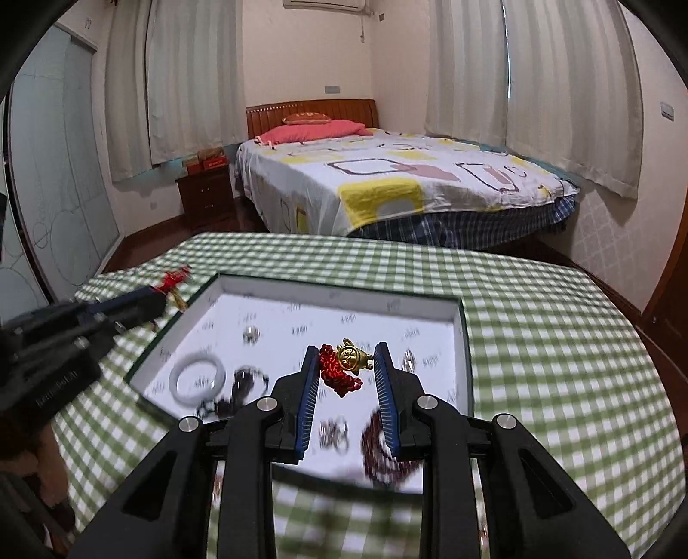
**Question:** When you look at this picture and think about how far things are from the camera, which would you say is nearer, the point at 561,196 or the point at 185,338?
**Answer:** the point at 185,338

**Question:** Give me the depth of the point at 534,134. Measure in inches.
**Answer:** 41.6 inches

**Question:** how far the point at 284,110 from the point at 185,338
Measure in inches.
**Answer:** 97.4 inches

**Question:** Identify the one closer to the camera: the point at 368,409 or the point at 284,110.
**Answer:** the point at 368,409

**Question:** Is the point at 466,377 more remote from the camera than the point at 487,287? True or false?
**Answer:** false

